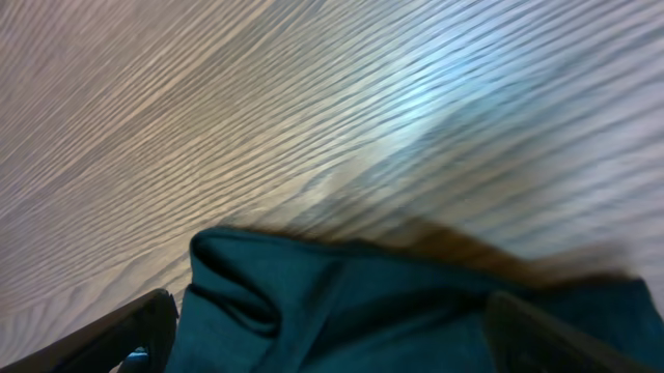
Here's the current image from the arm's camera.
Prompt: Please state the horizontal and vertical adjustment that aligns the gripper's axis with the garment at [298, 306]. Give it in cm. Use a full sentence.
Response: The alignment correction needed for the garment at [298, 306] in the end effector's frame is 1.9 cm left and 8.2 cm down.

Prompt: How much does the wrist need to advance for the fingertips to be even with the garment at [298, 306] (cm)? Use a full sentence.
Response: In the gripper's forward direction, the gap from the tips to the garment at [298, 306] measures 8.4 cm.

